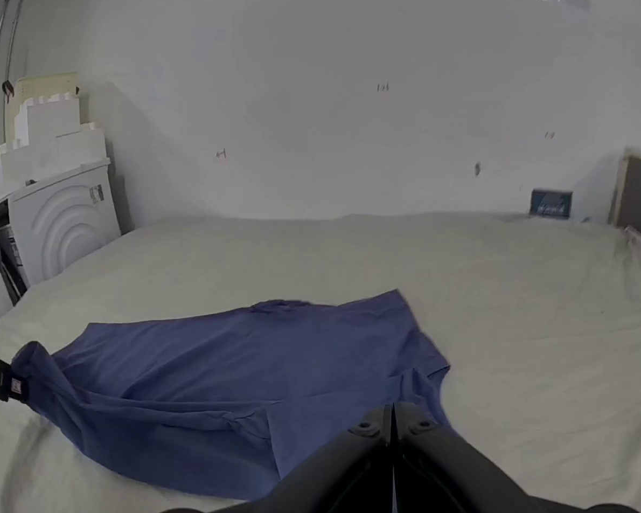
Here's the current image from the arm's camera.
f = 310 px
Which one's nearer, the spot at pixel column 258, row 111 or the spot at pixel column 535, row 166?
spot at pixel column 535, row 166
Depth-wise, which is further back, the spot at pixel column 457, row 345 or the spot at pixel column 489, row 222?
spot at pixel column 489, row 222
Estimate, in the real 3D scene, the distance from the spot at pixel column 489, row 222 to the spot at pixel column 535, row 166. [centimeters] Digits only.
31.4
